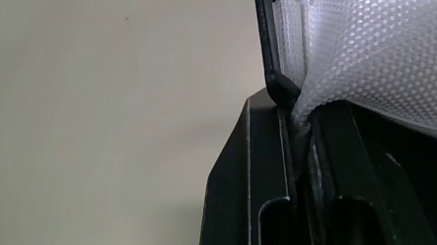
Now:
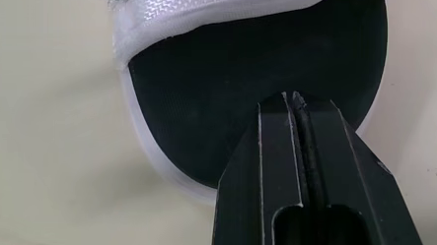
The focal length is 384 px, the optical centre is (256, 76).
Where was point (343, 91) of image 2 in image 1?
out of view
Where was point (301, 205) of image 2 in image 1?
on the gripper
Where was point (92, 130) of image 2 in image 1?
hidden
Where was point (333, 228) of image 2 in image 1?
on the gripper
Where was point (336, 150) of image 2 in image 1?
on the gripper
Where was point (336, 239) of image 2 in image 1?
on the gripper
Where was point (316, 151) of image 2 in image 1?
on the gripper
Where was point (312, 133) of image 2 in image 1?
on the gripper
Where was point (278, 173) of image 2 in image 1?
on the gripper
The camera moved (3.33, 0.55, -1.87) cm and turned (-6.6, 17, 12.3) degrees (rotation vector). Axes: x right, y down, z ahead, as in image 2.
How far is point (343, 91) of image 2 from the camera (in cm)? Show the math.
Match in image 1: out of view, so can't triangulate
Depth ≈ 12.0 cm
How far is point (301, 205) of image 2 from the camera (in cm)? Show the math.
Match in image 1: it moves with the camera, so can't triangulate
Depth ≈ 6.1 cm
